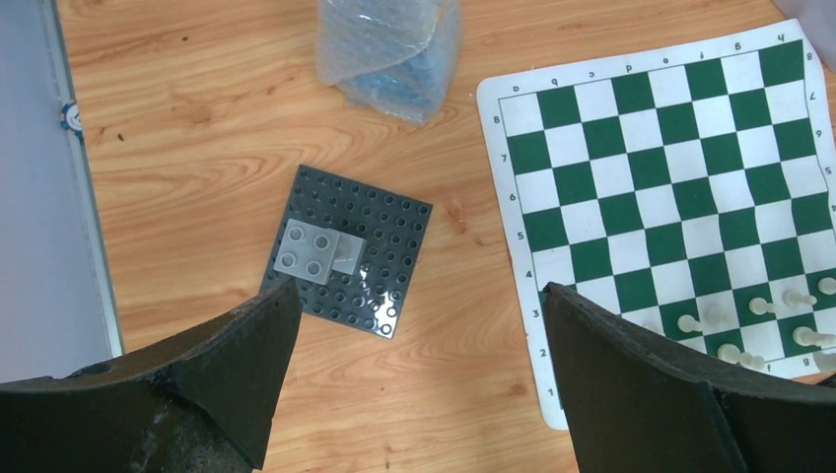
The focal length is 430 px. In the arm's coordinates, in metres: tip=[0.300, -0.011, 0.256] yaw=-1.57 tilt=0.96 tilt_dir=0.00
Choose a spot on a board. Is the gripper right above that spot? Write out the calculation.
Board: pixel (662, 153)
Where the gripper would land: (421, 277)
Gap right in the image ≈ 0.231 m
Gap up in the image ≈ 0.121 m
Image right, in the arm's axes = (cos(yaw), sin(yaw)) = (cos(-1.57), sin(-1.57)) = (0.001, -1.000)
Image up, in the arm's axes = (-sin(yaw), cos(yaw)) = (1.000, 0.001)
Move = gap right × image right + gap up × image up = 0.231 × (0.001, -1.000) + 0.121 × (1.000, 0.001) = (0.121, -0.231) m
New position = tip + move = (0.300, -0.011) + (0.121, -0.231) = (0.421, -0.242) m
Distance to move = √(0.121² + (-0.231)²) = 0.261 m
Lined up (within 0.02 m)? 0.261 ≥ 0.02, so no
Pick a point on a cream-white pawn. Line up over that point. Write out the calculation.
Cream-white pawn: pixel (805, 337)
Where the gripper would land: (421, 277)
Gap right in the image ≈ 0.363 m
Gap up in the image ≈ -0.053 m
Image right, in the arm's axes = (cos(yaw), sin(yaw)) = (cos(-1.57), sin(-1.57)) = (0.001, -1.000)
Image up, in the arm's axes = (-sin(yaw), cos(yaw)) = (1.000, 0.001)
Move = gap right × image right + gap up × image up = 0.363 × (0.001, -1.000) + (-0.053) × (1.000, 0.001) = (-0.053, -0.363) m
New position = tip + move = (0.300, -0.011) + (-0.053, -0.363) = (0.247, -0.374) m
Distance to move = √((-0.053)² + (-0.363)²) = 0.367 m
Lined up before the move (within 0.02 m)? 0.367 ≥ 0.02, so no
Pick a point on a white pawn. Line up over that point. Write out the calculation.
White pawn: pixel (689, 325)
Where the gripper would land: (421, 277)
Gap right in the image ≈ 0.253 m
Gap up in the image ≈ -0.043 m
Image right, in the arm's axes = (cos(yaw), sin(yaw)) = (cos(-1.57), sin(-1.57)) = (0.001, -1.000)
Image up, in the arm's axes = (-sin(yaw), cos(yaw)) = (1.000, 0.001)
Move = gap right × image right + gap up × image up = 0.253 × (0.001, -1.000) + (-0.043) × (1.000, 0.001) = (-0.043, -0.253) m
New position = tip + move = (0.300, -0.011) + (-0.043, -0.253) = (0.257, -0.264) m
Distance to move = √((-0.043)² + (-0.253)²) = 0.257 m
Lined up before the move (within 0.02 m)? 0.257 ≥ 0.02, so no
